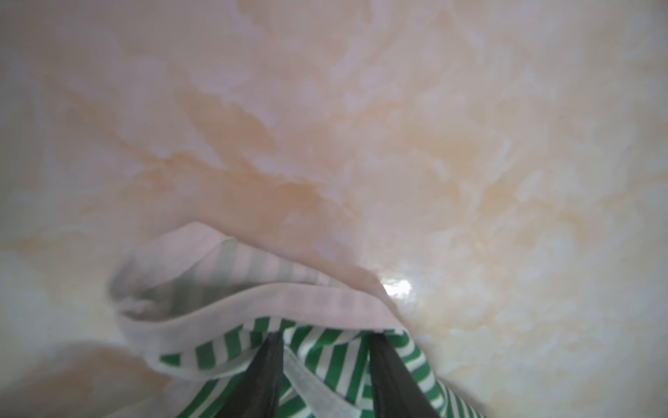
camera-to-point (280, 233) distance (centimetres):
7.9
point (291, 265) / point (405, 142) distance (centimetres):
5.4
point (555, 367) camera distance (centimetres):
12.4
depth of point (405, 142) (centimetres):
7.4
